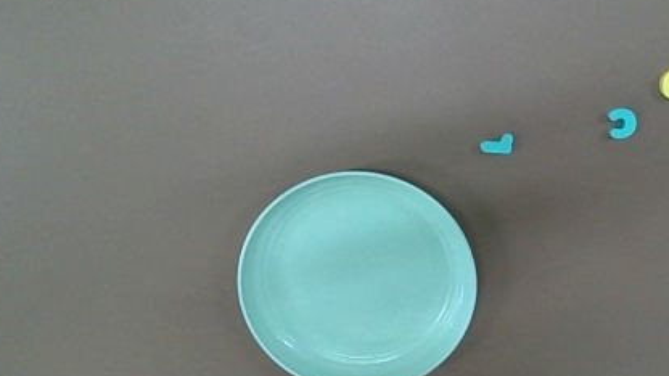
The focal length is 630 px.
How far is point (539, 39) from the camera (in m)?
0.495
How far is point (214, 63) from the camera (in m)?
0.498
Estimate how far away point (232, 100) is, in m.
0.505
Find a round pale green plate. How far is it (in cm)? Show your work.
Position in the image: (357, 277)
Endpoints: (238, 282), (475, 282)
Size in pixels = 475 - 238 = 237 px
Real size: about 19.7 cm
Distance from the camera = focal length * real size / size in pixels = 630 * 19.7 / 237 = 52.4 cm
